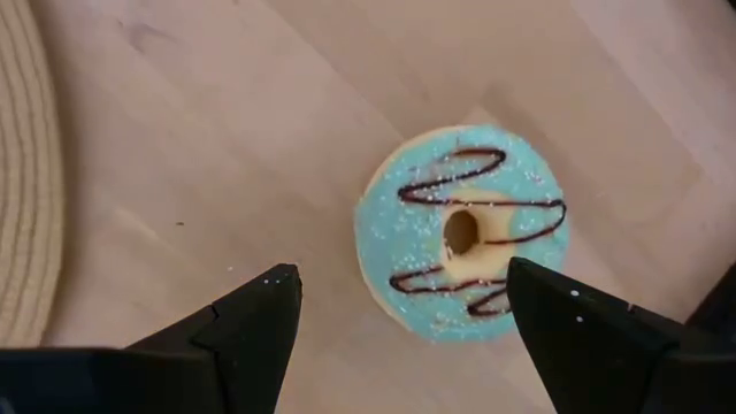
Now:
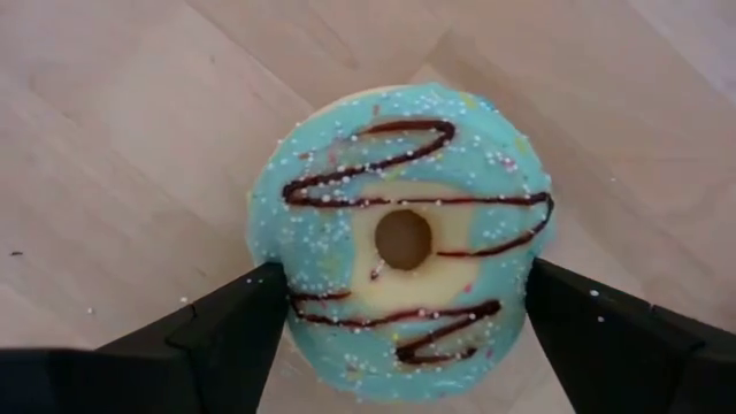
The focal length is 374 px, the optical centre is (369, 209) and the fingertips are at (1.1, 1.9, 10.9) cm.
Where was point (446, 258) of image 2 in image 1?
[491, 245]
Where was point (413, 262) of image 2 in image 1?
[463, 249]
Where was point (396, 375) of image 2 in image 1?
[466, 324]
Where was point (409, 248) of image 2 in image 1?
[459, 239]
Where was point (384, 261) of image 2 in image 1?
[449, 247]
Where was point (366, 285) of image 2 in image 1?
[447, 263]
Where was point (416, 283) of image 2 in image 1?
[477, 261]
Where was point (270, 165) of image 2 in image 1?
[388, 175]
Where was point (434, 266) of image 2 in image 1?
[485, 250]
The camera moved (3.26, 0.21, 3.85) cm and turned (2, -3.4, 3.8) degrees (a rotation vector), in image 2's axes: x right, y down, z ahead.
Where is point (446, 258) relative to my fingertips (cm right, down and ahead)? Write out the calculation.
In image 1: (491, 245)
Lens distortion: small
Without the rotation = (491, 245) rotated by (-2, 3.4, -3.8) degrees = (519, 250)
Parallax in x = 519 - 446 = 73 px
Pixels from centre = 519 - 369 = 150 px
Depth = (focal length × move right - pixels from centre × move ahead) / parallax = (374 × 3.26 - 150 × 3.85) / 73 = (1219.24 - 577.5) / 73 = 641.74 / 73 = 8.8 cm
Right of the camera = (x - centre x) × depth / focal length = (446 - 369) × 8.8 / 374 = 1.8 cm
Down from the camera = (y - centre y) × depth / focal length = (258 - 209) × 8.8 / 374 = 1.2 cm
Offset = (right, down, depth) - fingertips = (1.8, 1.2, 8.8) - (1.1, 1.9, 10.9) = (0.7, -0.7, -2.1) cm
Would closing now pinch that exact spot? maybe
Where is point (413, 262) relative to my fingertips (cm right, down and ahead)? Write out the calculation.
In image 1: (463, 249)
Lens distortion: small
Without the rotation = (463, 249) rotated by (-2, 3.4, -3.8) degrees = (490, 256)
Parallax in x = 490 - 413 = 77 px
Pixels from centre = 490 - 369 = 121 px
Depth = (focal length × move right - pixels from centre × move ahead) / parallax = (374 × 3.26 - 121 × 3.85) / 77 = (1219.24 - 465.85) / 77 = 753.39 / 77 = 9.8 cm
Right of the camera = (x - centre x) × depth / focal length = (413 - 369) × 9.8 / 374 = 1.2 cm
Down from the camera = (y - centre y) × depth / focal length = (262 - 209) × 9.8 / 374 = 1.4 cm
Offset = (right, down, depth) - fingertips = (1.2, 1.4, 9.8) - (1.1, 1.9, 10.9) = (0.1, -0.5, -1.1) cm
Would closing now pinch that exact spot? yes
